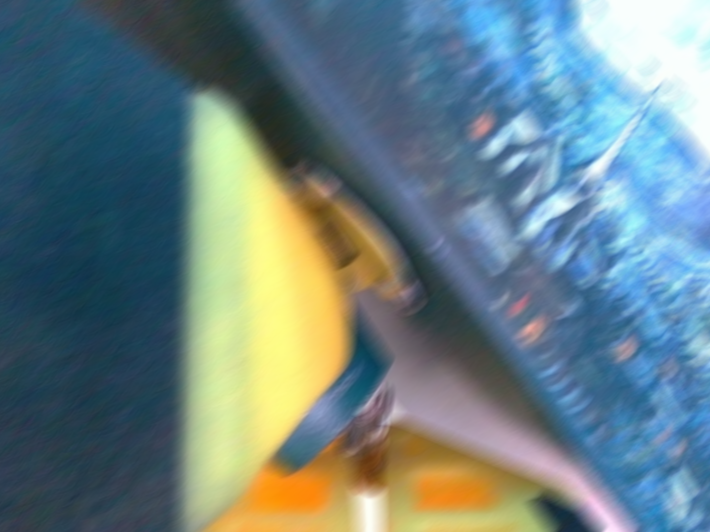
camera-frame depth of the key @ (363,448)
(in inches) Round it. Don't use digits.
Three inches
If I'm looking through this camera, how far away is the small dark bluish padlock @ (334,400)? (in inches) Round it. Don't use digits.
Three inches
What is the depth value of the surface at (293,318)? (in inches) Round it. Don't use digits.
Two inches
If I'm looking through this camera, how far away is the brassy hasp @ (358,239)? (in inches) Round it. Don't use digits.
Two inches
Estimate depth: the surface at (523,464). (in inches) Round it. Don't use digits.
Three inches
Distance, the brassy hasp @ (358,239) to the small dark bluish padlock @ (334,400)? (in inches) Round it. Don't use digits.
One inch
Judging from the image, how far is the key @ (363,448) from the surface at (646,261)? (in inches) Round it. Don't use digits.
Two inches
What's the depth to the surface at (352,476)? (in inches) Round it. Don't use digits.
Three inches
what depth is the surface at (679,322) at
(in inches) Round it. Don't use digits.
Three inches
